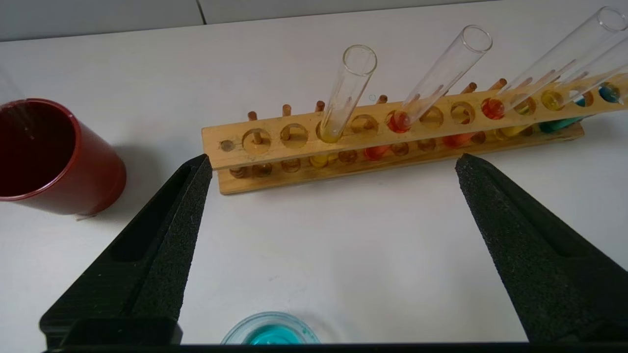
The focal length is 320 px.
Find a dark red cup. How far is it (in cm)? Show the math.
Pixel: (43, 156)
Edge pixels: (63, 106), (63, 214)
Span in the image = 214 − 106 = 108 px
Physical span ≈ 9.3 cm
Distance from the camera = focal length × physical span ÷ span in the image = 320 × 9.3 ÷ 108 = 27.6 cm
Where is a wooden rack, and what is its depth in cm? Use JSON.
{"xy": [275, 169], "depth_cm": 33.1}
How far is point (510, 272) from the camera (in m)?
0.09
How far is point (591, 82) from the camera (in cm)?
28.5
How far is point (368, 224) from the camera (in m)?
0.33
